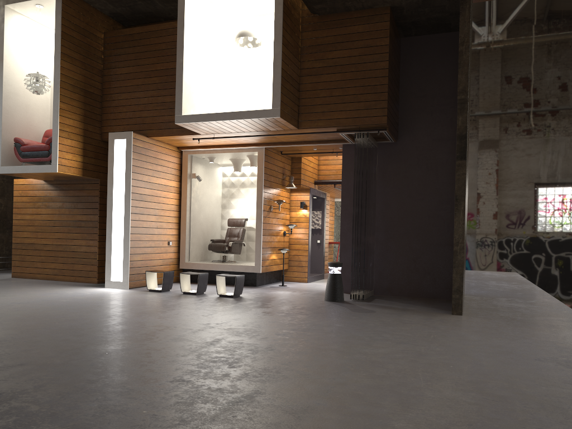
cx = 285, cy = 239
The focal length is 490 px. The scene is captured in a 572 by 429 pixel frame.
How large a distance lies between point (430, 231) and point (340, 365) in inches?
228

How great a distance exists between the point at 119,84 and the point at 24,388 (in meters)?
8.29

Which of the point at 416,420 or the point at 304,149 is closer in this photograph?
the point at 416,420

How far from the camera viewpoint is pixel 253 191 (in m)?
12.5

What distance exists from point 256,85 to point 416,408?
821 centimetres

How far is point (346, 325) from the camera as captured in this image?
20.7 feet

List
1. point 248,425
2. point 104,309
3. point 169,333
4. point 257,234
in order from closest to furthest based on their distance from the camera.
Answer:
point 248,425 → point 169,333 → point 104,309 → point 257,234

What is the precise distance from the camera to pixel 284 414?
3.08 m

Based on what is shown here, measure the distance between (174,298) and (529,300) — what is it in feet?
22.2

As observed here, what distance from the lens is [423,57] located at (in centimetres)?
957

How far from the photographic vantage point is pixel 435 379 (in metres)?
3.95

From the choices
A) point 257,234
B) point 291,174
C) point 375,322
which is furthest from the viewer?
point 291,174

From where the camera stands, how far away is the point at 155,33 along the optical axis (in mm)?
10039

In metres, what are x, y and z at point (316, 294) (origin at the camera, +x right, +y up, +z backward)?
(0.59, -1.08, -9.63)

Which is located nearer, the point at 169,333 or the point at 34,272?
the point at 169,333

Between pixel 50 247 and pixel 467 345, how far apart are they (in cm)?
920

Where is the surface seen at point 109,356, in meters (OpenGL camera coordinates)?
(-1.57, -1.04, -4.40)

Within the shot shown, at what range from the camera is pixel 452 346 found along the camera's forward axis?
521cm

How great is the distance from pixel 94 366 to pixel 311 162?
380 inches

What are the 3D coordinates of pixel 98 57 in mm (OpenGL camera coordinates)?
(-3936, 3811, -10360)

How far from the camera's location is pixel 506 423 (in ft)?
9.94

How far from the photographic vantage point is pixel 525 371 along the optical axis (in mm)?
4266

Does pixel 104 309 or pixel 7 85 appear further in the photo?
pixel 7 85
